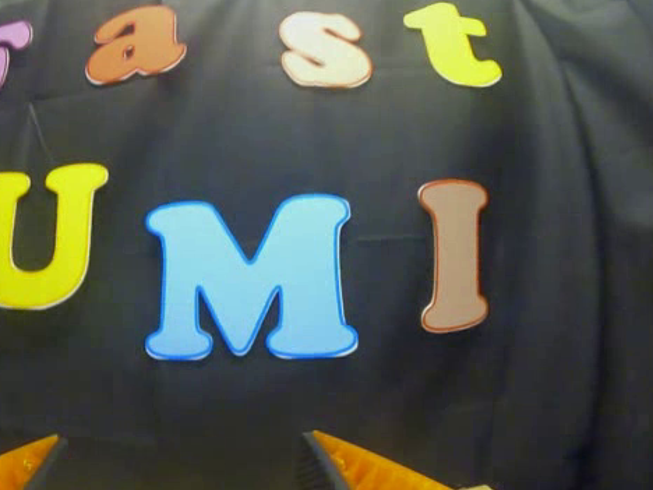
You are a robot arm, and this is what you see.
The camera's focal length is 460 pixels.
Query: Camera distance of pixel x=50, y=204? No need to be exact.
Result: About 70 cm
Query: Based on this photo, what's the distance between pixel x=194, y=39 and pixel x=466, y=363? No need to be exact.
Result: About 86 cm
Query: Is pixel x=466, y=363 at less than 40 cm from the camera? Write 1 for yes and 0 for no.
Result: 0
